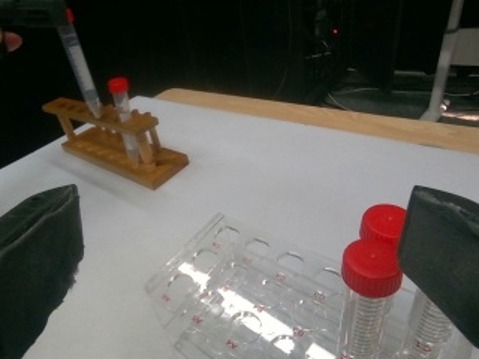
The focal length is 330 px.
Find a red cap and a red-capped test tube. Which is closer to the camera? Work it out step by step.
Red cap: pixel (370, 269), depth ≈ 11.7 cm
Red-capped test tube: pixel (117, 84), depth ≈ 36.4 cm
Depths: 11.7 < 36.4
Closer to the camera: red cap
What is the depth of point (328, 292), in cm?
17.6
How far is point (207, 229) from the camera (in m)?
0.23
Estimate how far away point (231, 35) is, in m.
1.53
